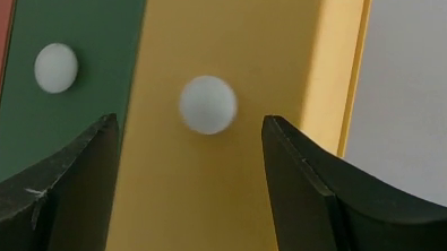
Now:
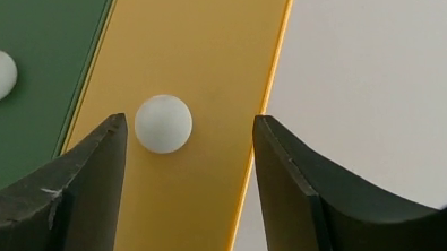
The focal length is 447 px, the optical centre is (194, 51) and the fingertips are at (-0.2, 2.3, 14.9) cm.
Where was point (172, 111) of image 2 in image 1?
[214, 91]
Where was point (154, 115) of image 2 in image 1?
[197, 97]
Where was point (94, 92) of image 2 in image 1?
[143, 77]
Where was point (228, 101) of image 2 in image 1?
[270, 77]
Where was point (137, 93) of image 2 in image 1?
[181, 75]
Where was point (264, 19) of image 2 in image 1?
out of view
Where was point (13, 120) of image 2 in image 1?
[82, 107]
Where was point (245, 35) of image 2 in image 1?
[283, 2]
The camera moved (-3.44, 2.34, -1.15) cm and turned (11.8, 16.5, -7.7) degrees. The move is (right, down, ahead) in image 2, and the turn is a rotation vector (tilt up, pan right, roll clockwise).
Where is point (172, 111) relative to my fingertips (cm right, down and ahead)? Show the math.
In image 1: (214, 91)
Lens distortion: small
Without the rotation = (214, 91) rotated by (-11.8, -16.5, 7.7) degrees = (68, 184)
Parallax in x = 68 − 172 = -104 px
Pixels from centre = 68 − 194 = -126 px
Depth = (focal length × move right − pixels from centre × move ahead) ÷ parallax = (447 × (-3.44) − (-126) × (-1.15)) ÷ (-104) = (-1537.68 − 144.9) ÷ (-104) = -1682.58 ÷ (-104) = 16.2 cm
Right of the camera = (x − centre x) × depth ÷ focal length = (172 − 194) × 16.2 ÷ 447 = -0.8 cm
Down from the camera = (y − centre y) × depth ÷ focal length = (111 − 51) × 16.2 ÷ 447 = 2.2 cm
From the fingertips = (right, down, depth) − fingertips = (-0.8, 2.2, 16.2) − (-0.2, 2.3, 14.9) = (-0.6, -0.1, 1.3) cm
Is that point where the fingertips would close? maybe
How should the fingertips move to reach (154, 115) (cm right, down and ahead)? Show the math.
In image 1: (197, 97)
Lens distortion: small
Without the rotation = (197, 97) rotated by (-11.8, -16.5, 7.7) degrees = (48, 189)
Parallax in x = 48 − 154 = -106 px
Pixels from centre = 48 − 194 = -146 px
Depth = (focal length × move right − pixels from centre × move ahead) ÷ parallax = (447 × (-3.44) − (-146) × (-1.15)) ÷ (-106) = (-1537.68 − 167.9) ÷ (-106) = -1705.58 ÷ (-106) = 16.1 cm
Right of the camera = (x − centre x) × depth ÷ focal length = (154 − 194) × 16.1 ÷ 447 = -1.4 cm
Down from the camera = (y − centre y) × depth ÷ focal length = (115 − 51) × 16.1 ÷ 447 = 2.3 cm
From the fingertips = (right, down, depth) − fingertips = (-1.4, 2.3, 16.1) − (-0.2, 2.3, 14.9) = (-1.2, 0.0, 1.2) cm
Is that point where the fingertips would close? maybe
